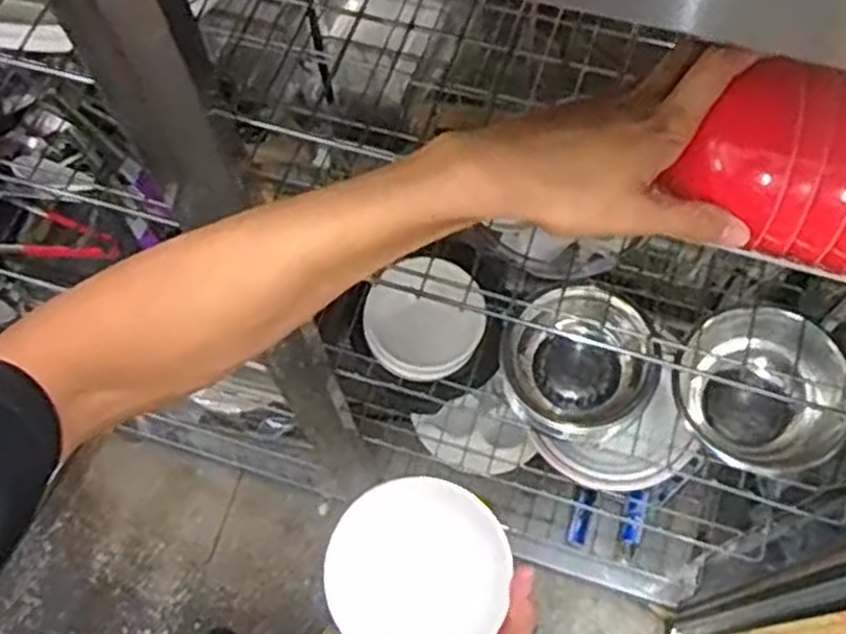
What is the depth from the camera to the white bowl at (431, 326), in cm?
86.9
